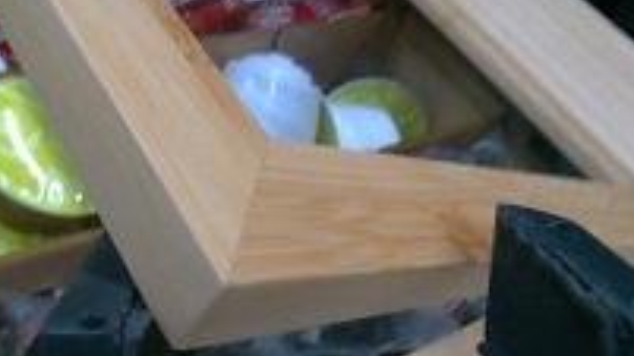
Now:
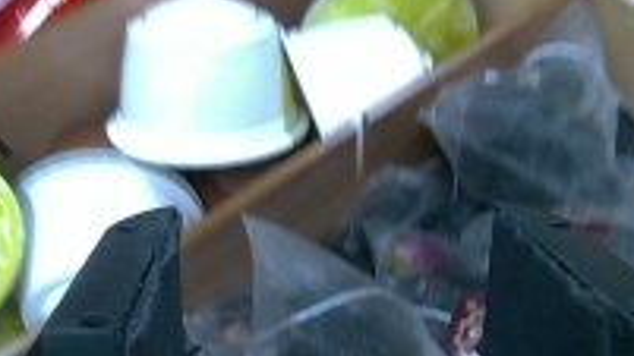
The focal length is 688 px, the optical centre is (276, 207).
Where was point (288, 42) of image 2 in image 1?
[326, 102]
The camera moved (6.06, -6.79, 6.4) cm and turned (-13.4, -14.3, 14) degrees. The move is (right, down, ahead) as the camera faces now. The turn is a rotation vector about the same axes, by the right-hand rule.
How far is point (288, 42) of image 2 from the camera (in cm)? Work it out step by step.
In image 1: (326, 102)
Lens distortion: small
With the camera's turn undone = (326, 102) rotated by (13.4, 14.3, -14) degrees = (462, -114)
Shift in x = 462 − 288 = 174 px
Pixels from centre = 462 − 276 = 186 px
Depth = (focal length × move right − pixels from centre × move ahead) ÷ shift = (688 × 6.06 − 186 × 6.4) ÷ 174 = (4169.28 − 1190.4) ÷ 174 = 2978.88 ÷ 174 = 17.1 cm
